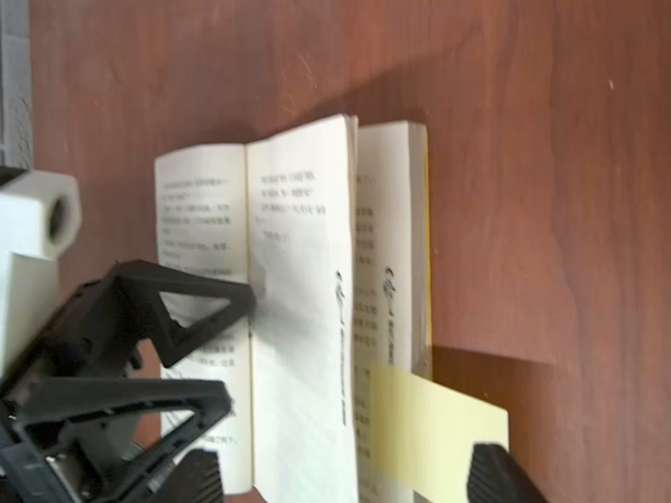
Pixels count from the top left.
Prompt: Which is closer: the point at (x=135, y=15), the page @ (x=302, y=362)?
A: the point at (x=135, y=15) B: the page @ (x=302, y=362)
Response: B: the page @ (x=302, y=362)

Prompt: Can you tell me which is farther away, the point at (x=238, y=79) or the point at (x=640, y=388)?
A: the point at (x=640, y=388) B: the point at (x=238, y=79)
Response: B: the point at (x=238, y=79)

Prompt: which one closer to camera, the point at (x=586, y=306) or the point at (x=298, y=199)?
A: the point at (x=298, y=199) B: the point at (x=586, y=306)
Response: B: the point at (x=586, y=306)

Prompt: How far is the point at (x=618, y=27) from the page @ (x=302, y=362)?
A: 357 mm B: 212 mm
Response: B: 212 mm

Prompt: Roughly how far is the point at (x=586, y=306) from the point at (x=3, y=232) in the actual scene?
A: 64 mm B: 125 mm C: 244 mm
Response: C: 244 mm

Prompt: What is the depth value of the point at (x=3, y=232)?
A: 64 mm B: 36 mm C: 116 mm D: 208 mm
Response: D: 208 mm

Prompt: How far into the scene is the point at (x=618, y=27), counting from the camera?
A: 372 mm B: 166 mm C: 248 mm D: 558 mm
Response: B: 166 mm

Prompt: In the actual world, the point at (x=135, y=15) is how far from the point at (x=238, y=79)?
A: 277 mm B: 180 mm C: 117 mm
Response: B: 180 mm

